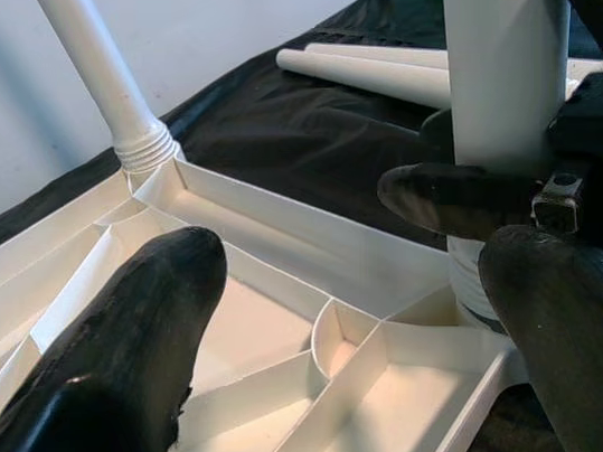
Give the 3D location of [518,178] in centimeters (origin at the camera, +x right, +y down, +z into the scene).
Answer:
(6.6, -1.4, 13.5)

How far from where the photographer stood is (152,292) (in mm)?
71

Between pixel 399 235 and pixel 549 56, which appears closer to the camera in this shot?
pixel 549 56

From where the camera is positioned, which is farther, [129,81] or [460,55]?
[129,81]

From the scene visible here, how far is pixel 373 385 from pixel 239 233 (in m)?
0.137

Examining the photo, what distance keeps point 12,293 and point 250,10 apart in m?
0.480

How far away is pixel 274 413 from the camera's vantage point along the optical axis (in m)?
0.191

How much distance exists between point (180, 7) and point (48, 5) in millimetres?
279

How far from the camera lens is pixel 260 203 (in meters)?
0.286

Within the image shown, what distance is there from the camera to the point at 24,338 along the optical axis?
0.241 metres

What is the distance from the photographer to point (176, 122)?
0.452 metres

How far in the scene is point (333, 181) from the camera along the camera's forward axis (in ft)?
1.048

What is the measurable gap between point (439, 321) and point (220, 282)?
0.418ft

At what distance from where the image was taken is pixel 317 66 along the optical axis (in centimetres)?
46.6

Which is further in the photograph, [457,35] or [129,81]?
[129,81]

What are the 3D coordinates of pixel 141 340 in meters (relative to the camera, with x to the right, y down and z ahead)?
(-0.022, 0.016, 0.065)

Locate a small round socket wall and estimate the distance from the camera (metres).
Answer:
[342,338], 0.203 metres

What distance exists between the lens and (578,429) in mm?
69
